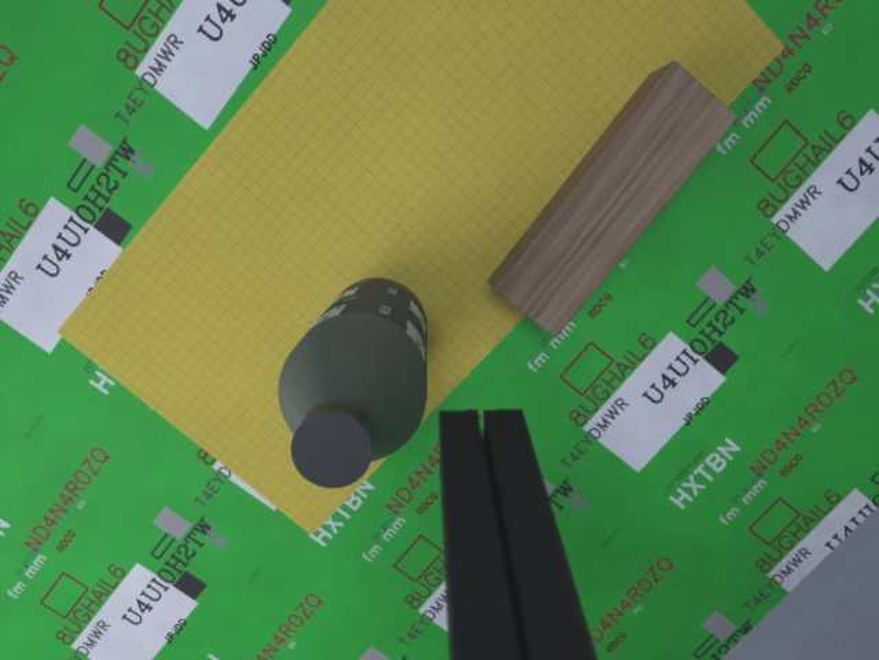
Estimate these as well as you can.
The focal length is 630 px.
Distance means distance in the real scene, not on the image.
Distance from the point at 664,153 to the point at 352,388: 24.6 cm
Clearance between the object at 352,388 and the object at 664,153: 4.8 cm
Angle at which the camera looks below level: 78 degrees
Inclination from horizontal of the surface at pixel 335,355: 63 degrees
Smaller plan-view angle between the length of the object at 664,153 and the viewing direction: 42 degrees
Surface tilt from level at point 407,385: 63 degrees
